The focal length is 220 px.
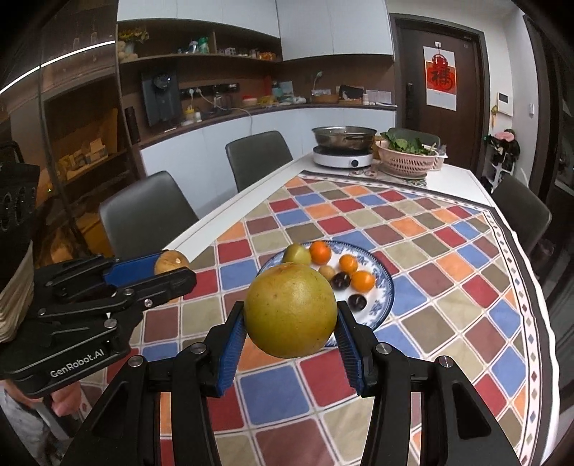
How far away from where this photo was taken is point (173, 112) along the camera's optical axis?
1088 millimetres

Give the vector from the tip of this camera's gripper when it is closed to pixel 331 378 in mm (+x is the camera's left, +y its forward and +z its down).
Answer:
(-47, 94, 117)

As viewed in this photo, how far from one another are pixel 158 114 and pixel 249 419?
152.0 cm

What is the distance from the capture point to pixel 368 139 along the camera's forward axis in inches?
27.77

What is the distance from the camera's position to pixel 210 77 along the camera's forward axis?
126.9cm

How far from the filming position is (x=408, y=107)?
64.79 inches

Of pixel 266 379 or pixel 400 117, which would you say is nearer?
pixel 266 379

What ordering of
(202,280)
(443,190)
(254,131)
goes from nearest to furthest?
1. (202,280)
2. (443,190)
3. (254,131)

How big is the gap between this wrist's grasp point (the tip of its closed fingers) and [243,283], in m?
0.25

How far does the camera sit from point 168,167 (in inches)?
34.95

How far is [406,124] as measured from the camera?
5.787 feet

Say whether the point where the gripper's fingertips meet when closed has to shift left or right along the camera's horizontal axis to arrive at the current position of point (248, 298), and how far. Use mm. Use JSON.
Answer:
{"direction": "left", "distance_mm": 22}

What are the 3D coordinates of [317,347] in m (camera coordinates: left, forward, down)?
(-0.014, 0.103, 0.050)

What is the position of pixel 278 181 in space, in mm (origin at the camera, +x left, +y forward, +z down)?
(42, 737, -224)

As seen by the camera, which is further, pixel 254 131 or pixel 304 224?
pixel 254 131

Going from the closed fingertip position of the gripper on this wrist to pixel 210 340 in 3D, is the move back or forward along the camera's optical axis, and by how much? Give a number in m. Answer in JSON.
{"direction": "back", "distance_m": 0.044}

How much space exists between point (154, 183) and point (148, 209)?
11.1 centimetres

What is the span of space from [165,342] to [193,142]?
1026 mm

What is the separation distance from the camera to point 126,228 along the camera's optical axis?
2.203 ft

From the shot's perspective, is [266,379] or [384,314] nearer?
[266,379]

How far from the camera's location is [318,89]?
179.5 cm

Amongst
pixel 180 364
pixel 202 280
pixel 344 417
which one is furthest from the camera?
pixel 202 280

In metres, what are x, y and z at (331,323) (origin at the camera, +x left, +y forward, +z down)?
(-0.020, 0.104, 0.038)

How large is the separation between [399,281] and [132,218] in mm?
882

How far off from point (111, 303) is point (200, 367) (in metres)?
0.06

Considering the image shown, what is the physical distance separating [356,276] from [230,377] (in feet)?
0.89

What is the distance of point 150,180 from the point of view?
0.74 meters
